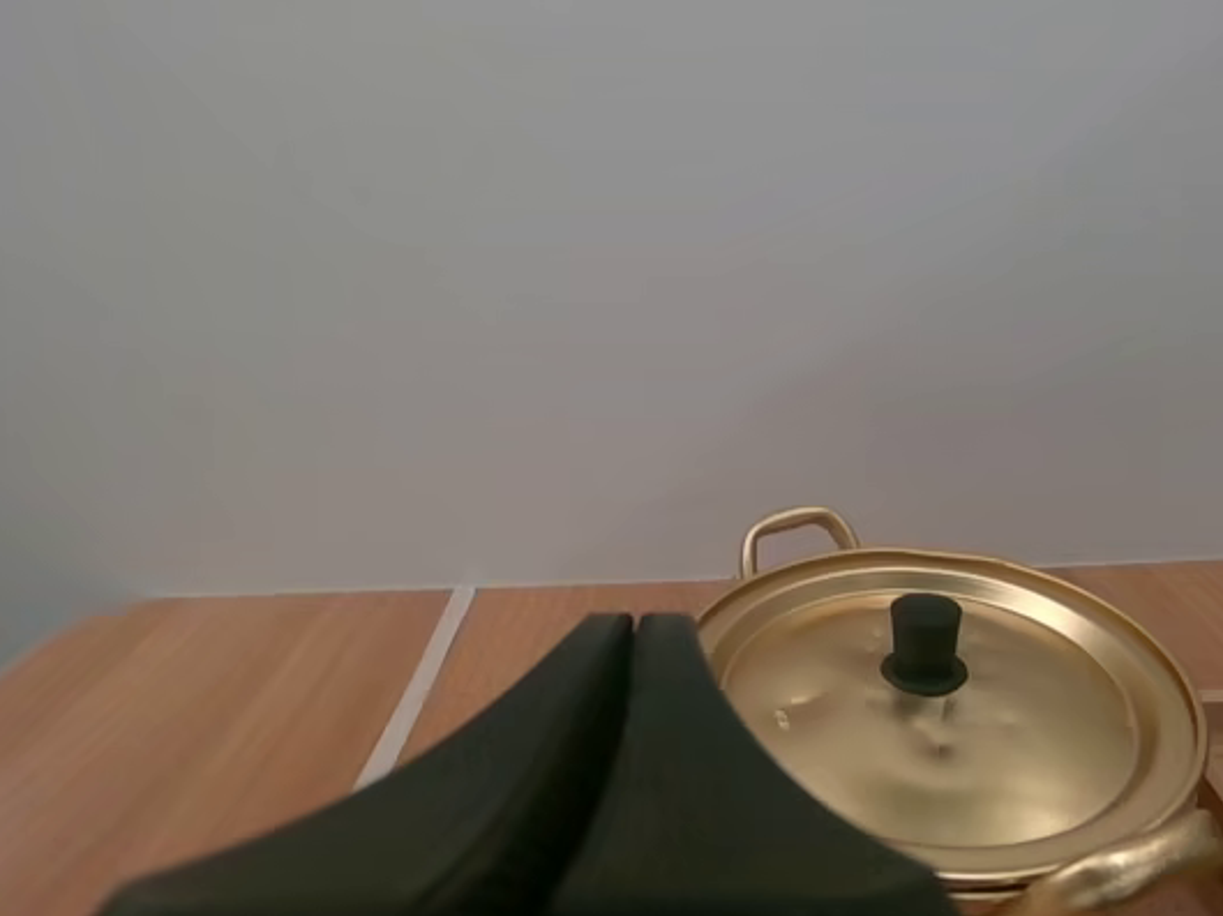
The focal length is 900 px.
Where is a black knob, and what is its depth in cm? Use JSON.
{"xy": [926, 667], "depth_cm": 28.7}
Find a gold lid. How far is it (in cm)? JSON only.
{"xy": [1069, 744], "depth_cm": 26.7}
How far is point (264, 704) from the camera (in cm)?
43.4
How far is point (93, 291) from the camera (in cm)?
45.7
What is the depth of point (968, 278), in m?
0.46
